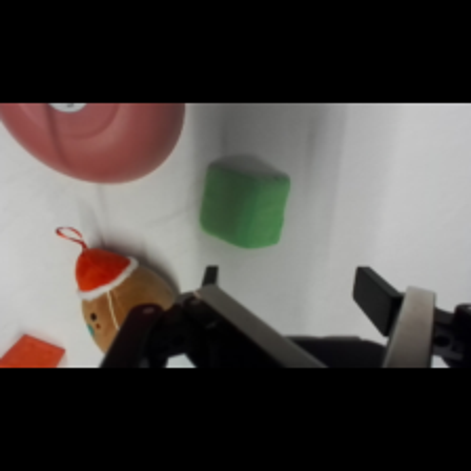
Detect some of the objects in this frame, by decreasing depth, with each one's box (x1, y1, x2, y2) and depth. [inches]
1. green cube: [200, 164, 290, 248], 10.4 in
2. gingerbread plush toy: [57, 229, 177, 353], 10.0 in
3. red bowl: [0, 103, 185, 183], 8.6 in

